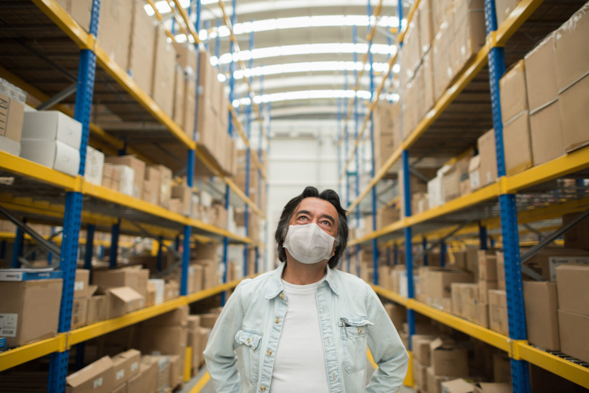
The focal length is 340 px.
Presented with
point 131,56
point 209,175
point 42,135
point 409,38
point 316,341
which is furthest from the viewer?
point 209,175

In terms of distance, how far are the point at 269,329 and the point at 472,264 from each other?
9.08ft

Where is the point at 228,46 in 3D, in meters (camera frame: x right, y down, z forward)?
(-2.09, -4.76, 10.96)

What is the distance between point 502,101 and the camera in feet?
7.21

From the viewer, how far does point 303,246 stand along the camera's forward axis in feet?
5.20

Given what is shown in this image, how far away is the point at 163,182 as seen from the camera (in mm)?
3641

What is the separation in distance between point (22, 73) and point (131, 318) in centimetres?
216

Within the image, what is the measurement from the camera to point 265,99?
1305cm

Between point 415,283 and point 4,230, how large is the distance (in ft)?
20.7

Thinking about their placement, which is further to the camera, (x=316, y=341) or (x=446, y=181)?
(x=446, y=181)

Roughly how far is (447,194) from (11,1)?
3.46 meters

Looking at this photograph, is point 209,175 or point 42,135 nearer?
point 42,135

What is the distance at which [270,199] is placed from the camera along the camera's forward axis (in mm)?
14578

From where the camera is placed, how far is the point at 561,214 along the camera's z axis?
11.9 ft

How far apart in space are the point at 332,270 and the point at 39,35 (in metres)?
2.38

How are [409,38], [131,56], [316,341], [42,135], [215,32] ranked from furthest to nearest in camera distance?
[215,32], [409,38], [131,56], [42,135], [316,341]

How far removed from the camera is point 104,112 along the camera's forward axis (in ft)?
11.4

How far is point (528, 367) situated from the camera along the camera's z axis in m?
2.03

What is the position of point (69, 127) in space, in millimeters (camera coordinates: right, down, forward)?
(-1372, -424, 2102)

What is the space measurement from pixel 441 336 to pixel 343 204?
947 cm

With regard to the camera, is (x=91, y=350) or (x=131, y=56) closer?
(x=131, y=56)

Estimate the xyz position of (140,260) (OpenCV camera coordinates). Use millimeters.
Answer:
(-2206, 921, 4922)

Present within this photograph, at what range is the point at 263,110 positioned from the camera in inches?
559
